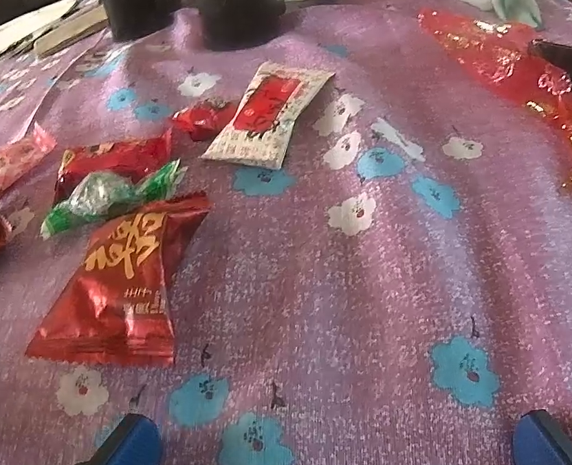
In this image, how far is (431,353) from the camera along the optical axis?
0.116 m

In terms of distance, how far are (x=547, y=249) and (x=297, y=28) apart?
0.236m

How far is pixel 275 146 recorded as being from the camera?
7.26 inches

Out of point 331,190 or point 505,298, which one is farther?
point 331,190

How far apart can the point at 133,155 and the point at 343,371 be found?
0.136m

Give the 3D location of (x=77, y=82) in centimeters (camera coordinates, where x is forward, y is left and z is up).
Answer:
(28.6, 16.2, 12.0)

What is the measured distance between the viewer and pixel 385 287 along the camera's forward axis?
0.439 feet

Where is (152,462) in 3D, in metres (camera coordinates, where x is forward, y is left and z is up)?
(0.099, 0.038, -0.061)

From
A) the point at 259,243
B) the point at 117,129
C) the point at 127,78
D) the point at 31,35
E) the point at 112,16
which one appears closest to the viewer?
the point at 259,243

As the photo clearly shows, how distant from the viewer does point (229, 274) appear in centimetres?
14.7

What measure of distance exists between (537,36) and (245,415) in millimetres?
304

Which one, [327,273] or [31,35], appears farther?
[31,35]

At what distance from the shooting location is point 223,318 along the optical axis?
0.135m

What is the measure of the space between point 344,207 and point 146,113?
5.39 inches

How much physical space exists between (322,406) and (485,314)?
0.060 metres

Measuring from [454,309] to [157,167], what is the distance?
13.8 cm

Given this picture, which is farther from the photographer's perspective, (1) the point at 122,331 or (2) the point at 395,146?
(2) the point at 395,146

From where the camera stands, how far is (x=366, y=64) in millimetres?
238

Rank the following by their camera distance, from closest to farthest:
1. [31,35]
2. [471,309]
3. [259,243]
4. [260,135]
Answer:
[471,309], [259,243], [260,135], [31,35]

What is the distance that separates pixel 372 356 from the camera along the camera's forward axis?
0.119 m

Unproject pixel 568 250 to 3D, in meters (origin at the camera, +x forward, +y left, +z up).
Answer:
(0.138, -0.108, -0.003)

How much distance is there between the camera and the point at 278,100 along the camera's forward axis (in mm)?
198

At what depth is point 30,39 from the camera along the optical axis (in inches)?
16.76
